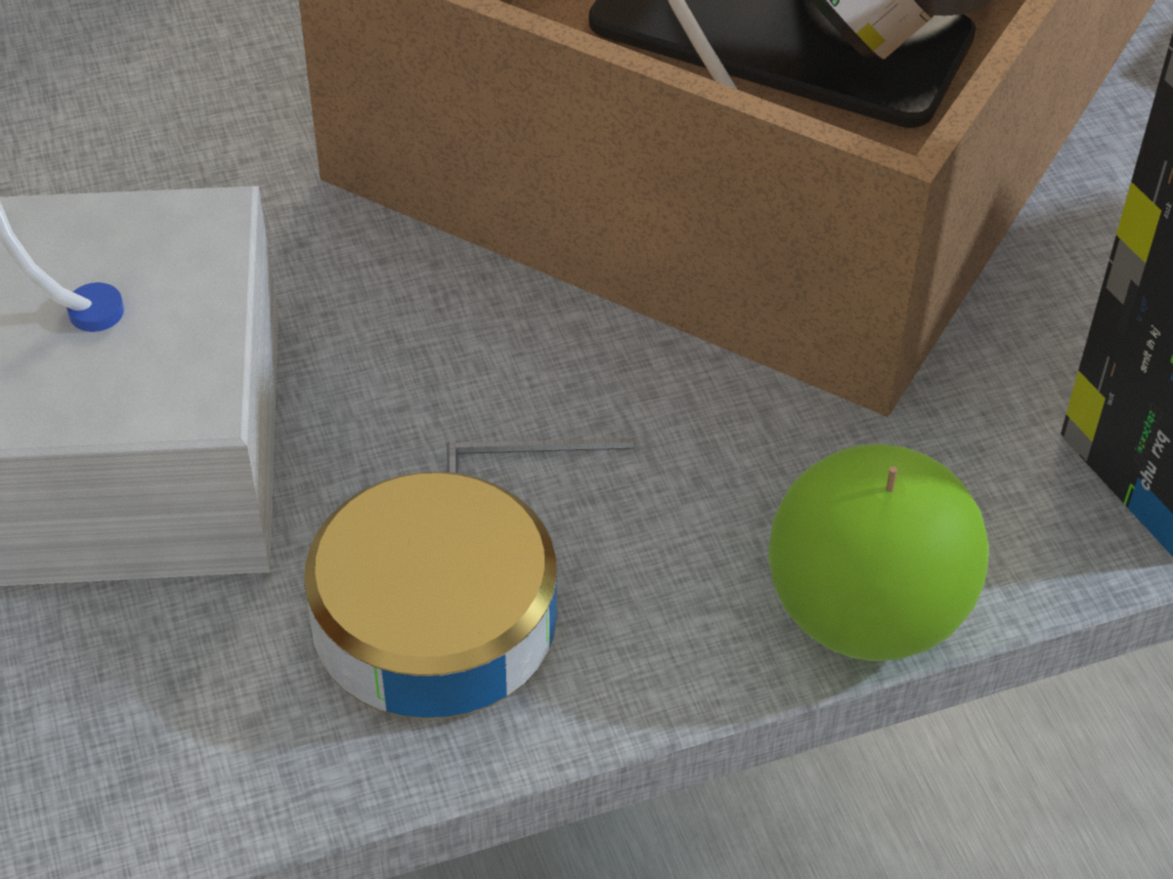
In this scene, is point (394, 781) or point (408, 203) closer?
point (394, 781)

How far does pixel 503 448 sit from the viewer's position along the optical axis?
0.778 metres

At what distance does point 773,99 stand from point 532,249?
144mm

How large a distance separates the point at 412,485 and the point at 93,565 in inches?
4.53

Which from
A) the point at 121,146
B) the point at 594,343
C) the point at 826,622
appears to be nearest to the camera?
the point at 826,622

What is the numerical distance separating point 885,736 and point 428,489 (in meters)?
1.054

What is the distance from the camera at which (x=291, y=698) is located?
27.94 inches

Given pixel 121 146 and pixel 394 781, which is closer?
pixel 394 781

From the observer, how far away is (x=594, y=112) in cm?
76.2

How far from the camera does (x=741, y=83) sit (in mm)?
913

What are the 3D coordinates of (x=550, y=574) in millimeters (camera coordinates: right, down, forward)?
(-12, 45, 704)

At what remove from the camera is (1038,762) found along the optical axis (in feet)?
5.562

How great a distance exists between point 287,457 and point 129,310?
8.8cm

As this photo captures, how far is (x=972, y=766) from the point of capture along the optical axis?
1.692m

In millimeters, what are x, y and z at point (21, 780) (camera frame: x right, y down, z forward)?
(-185, 112, 688)

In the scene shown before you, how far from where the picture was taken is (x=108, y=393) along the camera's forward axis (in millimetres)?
700

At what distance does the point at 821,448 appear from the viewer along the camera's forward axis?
2.569 feet

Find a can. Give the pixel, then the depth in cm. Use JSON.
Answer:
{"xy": [432, 594], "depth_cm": 69.5}
